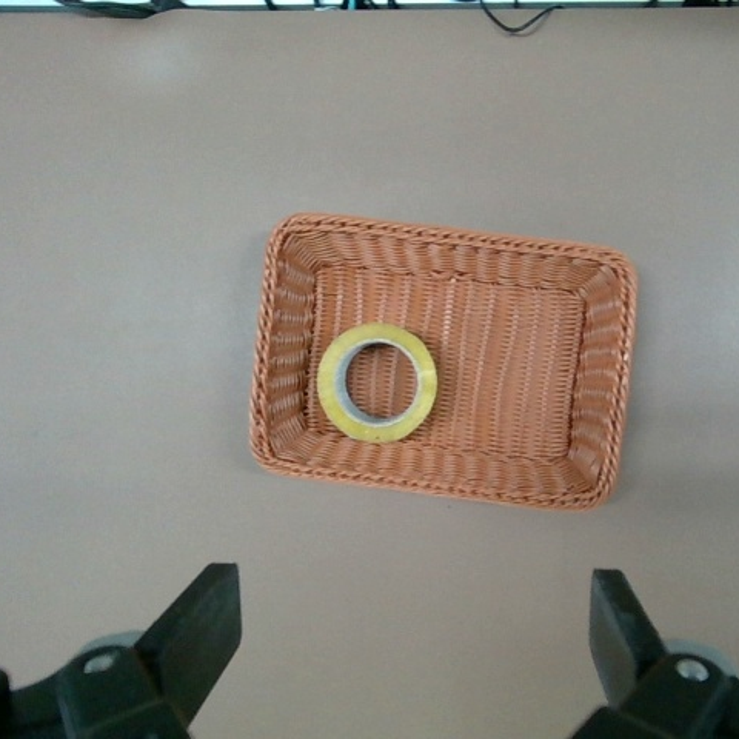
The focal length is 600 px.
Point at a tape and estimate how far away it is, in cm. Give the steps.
Pixel: (362, 427)
Endpoints: (317, 383), (436, 383)
Apparent size = 436 - 317 = 119 px
Real size ≈ 11.2 cm
Depth = focal length × real size / apparent size = 600 × 11.2 / 119 = 56.5 cm
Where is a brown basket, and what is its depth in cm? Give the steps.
Pixel: (522, 322)
Endpoints: (257, 340), (628, 383)
Apparent size = √((628 - 257)² + (383 - 340)²) = 373 px
Real size ≈ 34.7 cm
Depth = focal length × real size / apparent size = 600 × 34.7 / 373 = 55.8 cm
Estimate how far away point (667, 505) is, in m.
0.611
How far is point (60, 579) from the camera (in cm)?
62.9
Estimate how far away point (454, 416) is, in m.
0.614
